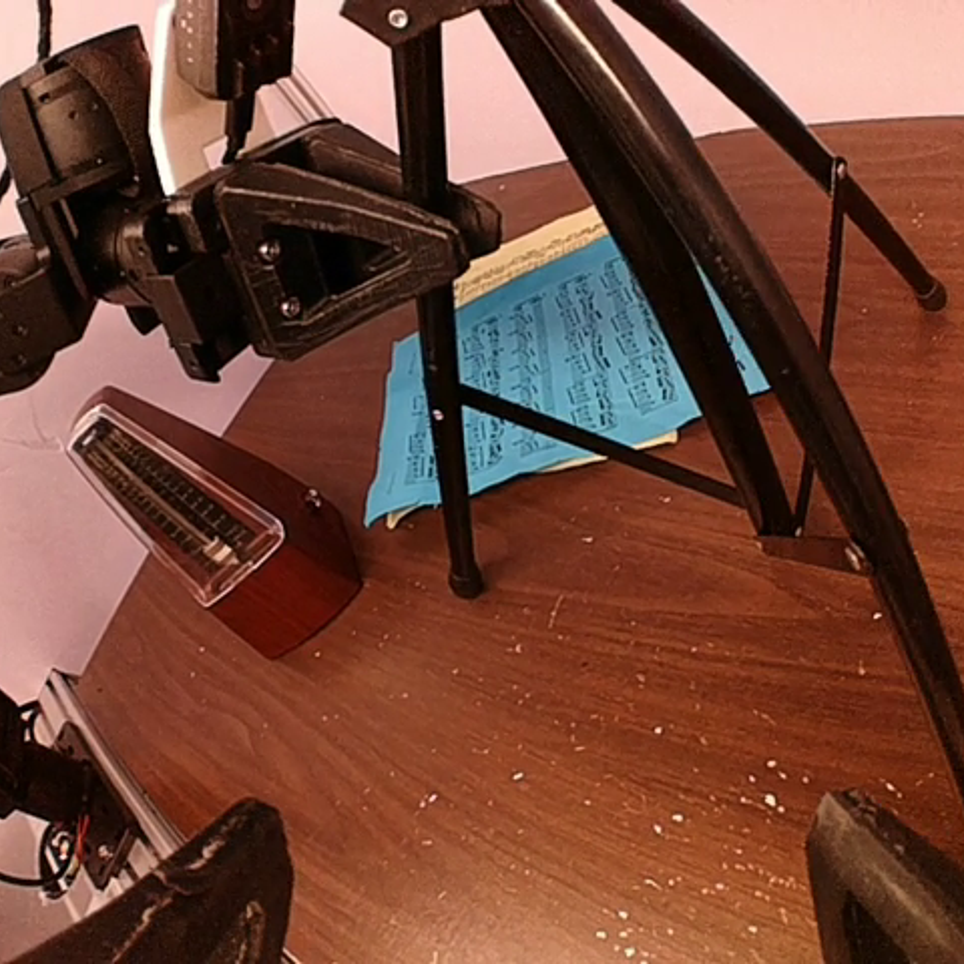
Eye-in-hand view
gap fingertips the blue sheet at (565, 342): 41.1 cm.
